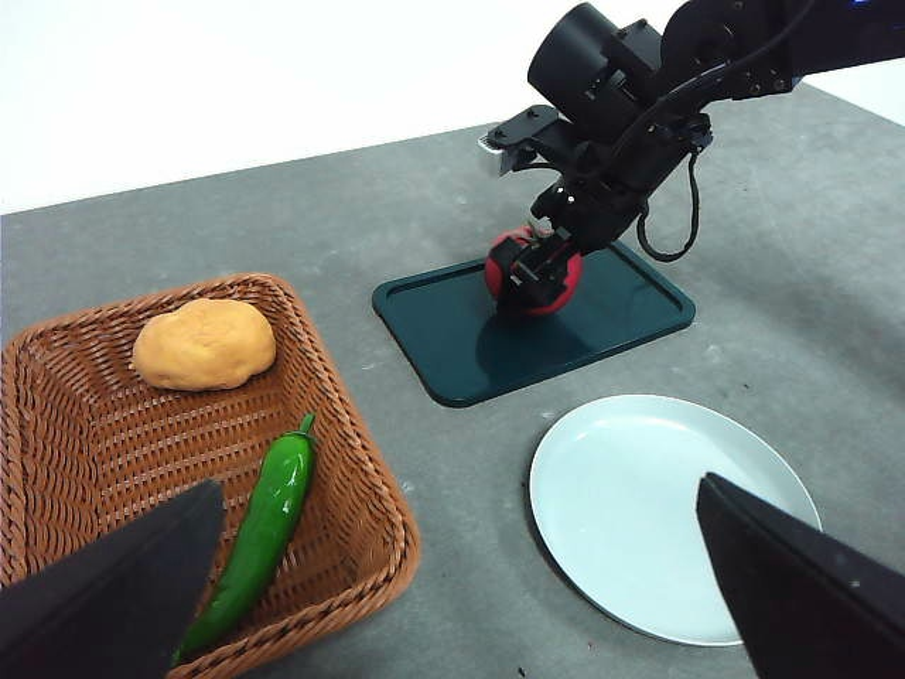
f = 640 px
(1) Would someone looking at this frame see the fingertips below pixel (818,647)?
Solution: No.
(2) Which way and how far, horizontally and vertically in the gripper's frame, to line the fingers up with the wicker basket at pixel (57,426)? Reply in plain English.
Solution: The in-plane displacement from the gripper axis to the wicker basket at pixel (57,426) amounts to 26.5 cm left and 12.8 cm down.
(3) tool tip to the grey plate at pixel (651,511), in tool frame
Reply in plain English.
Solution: Approximately 12.5 cm right, 18.7 cm down and 25.8 cm forward.
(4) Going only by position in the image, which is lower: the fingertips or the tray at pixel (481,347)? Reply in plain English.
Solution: In the image, the fingertips appear lower than the tray at pixel (481,347).
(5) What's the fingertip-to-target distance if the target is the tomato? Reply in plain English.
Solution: About 43.7 cm from the tomato.
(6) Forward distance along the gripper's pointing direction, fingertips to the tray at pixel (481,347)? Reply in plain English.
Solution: About 39.9 cm.
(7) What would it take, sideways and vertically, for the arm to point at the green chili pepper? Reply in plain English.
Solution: Needs 11.2 cm left and 15.5 cm down to point at the green chili pepper.
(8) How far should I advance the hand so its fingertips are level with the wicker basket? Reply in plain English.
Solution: 26.8 cm in the pointing direction.
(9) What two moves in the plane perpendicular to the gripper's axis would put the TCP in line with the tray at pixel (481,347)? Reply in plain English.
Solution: In gripper coordinates, pointing the fingers straight at the tray at pixel (481,347) calls for a shift of 1.4 cm right and 12.3 cm down.
